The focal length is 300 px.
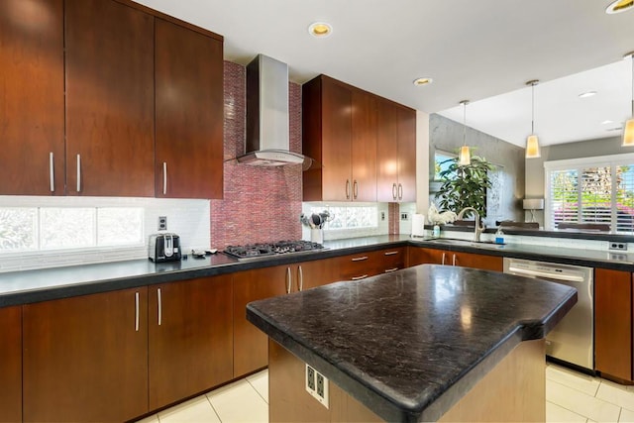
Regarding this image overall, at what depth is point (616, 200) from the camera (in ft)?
20.2

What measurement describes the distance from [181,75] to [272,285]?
1661 millimetres

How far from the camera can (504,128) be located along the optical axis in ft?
18.6

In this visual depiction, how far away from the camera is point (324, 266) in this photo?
8.63 feet

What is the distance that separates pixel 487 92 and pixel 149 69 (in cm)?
335

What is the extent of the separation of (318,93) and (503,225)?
10.3 feet

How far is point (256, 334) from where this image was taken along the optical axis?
88.8 inches

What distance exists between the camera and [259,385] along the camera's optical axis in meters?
2.20

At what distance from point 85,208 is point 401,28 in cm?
256

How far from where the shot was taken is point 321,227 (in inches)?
123

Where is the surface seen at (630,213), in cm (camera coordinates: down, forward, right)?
(4, 602, 626)

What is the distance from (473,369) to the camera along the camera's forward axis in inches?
28.7

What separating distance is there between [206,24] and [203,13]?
0.13 metres

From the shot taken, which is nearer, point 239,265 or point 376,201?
point 239,265

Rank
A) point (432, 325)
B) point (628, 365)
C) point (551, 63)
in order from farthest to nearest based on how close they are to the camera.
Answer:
point (551, 63), point (628, 365), point (432, 325)

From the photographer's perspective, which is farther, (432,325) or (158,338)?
(158,338)

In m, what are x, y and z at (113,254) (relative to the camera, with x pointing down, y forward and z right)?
(0.30, 2.13, -1.44)

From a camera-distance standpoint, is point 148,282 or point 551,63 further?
point 551,63

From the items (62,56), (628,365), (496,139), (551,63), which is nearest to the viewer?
(62,56)

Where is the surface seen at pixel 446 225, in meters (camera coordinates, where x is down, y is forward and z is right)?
(0.18, 3.82, 1.64)

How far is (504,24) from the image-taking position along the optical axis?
6.98 feet

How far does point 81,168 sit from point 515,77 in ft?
12.1

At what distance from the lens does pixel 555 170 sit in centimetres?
707
